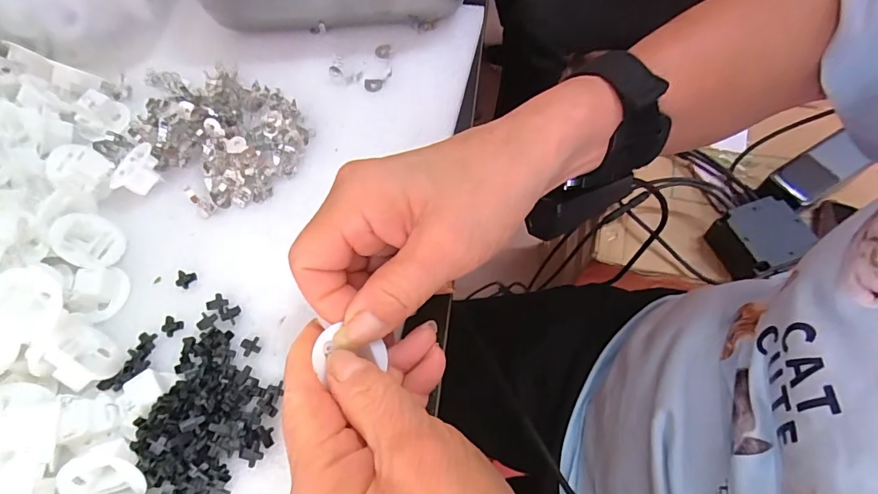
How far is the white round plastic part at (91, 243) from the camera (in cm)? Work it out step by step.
Opposite edges: (48, 241), (126, 241)
Real size: about 4.2 cm
Size in the image = 126 - 48 = 78 px
Focal length: about 450 px
Depth = focal length * real size / size in the image = 450 * 4.2 / 78 = 24.2 cm
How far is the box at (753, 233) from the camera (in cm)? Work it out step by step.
Opposite edges: (721, 266), (800, 211)
Real size: about 10.9 cm
Size in the image = sqrt((800 - 721)^2 + (266 - 211)^2) = 96 px
Depth = focal length * real size / size in the image = 450 * 10.9 / 96 = 51.1 cm
